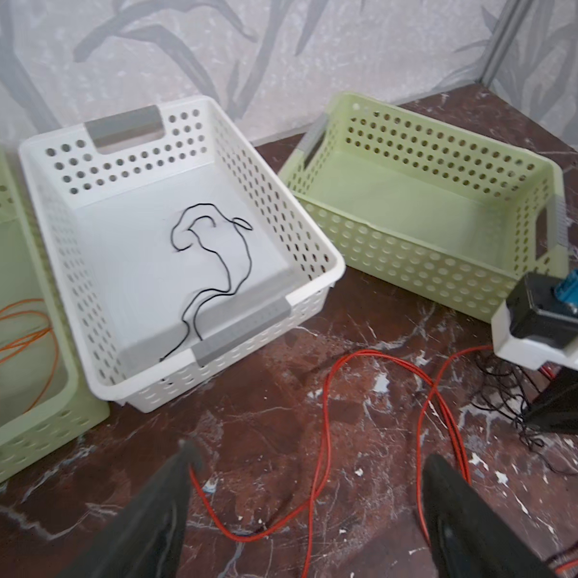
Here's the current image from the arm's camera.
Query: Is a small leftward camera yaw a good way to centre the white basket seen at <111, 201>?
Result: Yes.
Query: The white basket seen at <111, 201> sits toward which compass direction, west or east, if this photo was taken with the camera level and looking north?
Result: West.
